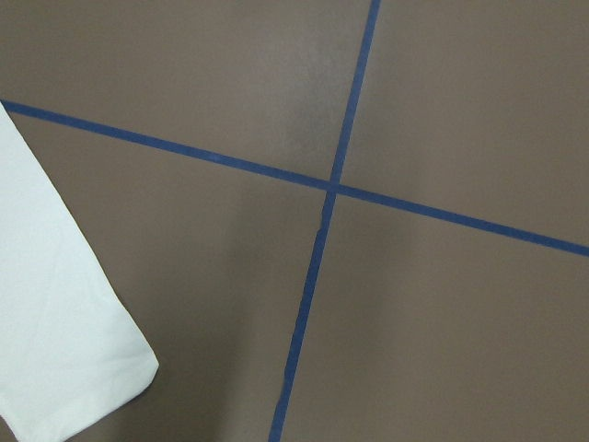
Next: point column 187, row 39 or point column 98, row 310, which is closer to the camera?
=> point column 98, row 310
Guess how far point column 9, row 396 is from the lens.
=> about 35.8 cm
Range to point column 571, row 238?
=> about 42.2 cm
i need the depth for point column 234, row 170
=> about 41.7 cm
Compute the depth of point column 432, row 130 in camera coordinates.
=> about 43.9 cm
What's the spatial distance between point column 432, row 130 and point column 234, row 170?
=> about 20.7 cm
